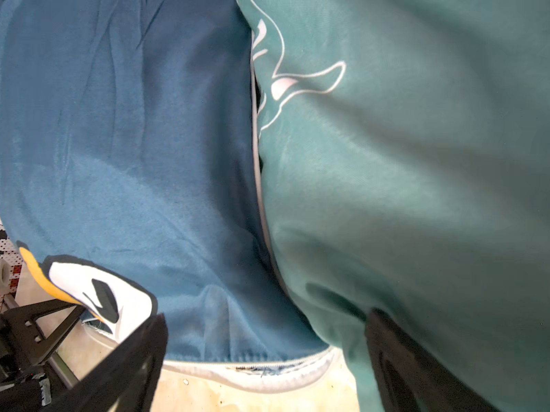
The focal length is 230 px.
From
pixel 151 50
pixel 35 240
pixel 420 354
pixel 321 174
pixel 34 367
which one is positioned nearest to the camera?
pixel 420 354

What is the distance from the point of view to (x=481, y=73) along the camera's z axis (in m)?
0.08

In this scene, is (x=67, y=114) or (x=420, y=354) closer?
(x=420, y=354)

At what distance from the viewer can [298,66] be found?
10.9 centimetres

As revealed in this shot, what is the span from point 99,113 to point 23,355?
0.31m

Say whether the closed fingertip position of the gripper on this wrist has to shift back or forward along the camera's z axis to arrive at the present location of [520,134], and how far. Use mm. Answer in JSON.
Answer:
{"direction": "back", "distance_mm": 21}

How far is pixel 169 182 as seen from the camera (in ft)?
0.37

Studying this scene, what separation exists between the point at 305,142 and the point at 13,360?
0.39m

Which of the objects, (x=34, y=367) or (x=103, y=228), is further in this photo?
(x=34, y=367)

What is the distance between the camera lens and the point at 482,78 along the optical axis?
77 mm

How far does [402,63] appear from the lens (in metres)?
0.08

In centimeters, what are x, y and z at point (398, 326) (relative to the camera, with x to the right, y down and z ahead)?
(4.5, 4.1, 8.7)

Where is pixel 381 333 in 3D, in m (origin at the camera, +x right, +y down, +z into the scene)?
(0.038, 0.043, 0.087)

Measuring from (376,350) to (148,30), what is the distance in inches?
6.95

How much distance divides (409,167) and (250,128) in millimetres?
83

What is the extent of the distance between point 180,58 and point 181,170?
55 mm

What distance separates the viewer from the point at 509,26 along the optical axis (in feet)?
0.24

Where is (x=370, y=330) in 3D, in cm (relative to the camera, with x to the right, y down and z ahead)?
(3.8, 4.7, 9.7)

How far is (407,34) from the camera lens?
0.270 feet

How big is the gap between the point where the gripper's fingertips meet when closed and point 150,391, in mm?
45

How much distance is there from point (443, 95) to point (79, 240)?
19.8 centimetres

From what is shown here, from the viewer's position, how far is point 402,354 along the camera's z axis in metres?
0.07

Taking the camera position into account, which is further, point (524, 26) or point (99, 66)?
point (99, 66)

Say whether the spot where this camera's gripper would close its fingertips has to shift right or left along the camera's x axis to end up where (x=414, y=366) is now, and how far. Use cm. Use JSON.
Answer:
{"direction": "right", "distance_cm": 4.6}

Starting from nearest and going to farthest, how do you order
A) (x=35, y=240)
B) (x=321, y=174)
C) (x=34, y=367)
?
(x=321, y=174) < (x=35, y=240) < (x=34, y=367)

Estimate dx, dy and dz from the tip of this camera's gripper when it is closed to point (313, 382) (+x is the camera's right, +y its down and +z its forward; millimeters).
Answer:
(36, 82, 93)

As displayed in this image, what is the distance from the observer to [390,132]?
0.279 feet
